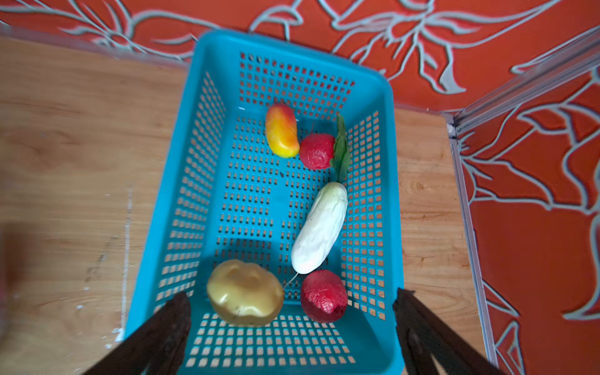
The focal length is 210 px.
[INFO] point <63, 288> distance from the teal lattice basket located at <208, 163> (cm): 21.8
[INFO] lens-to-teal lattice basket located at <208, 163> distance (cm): 28.5
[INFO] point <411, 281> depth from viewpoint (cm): 35.0
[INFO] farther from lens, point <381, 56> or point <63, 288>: point <381, 56>
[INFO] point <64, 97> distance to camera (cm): 30.1
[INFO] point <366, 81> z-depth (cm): 30.0
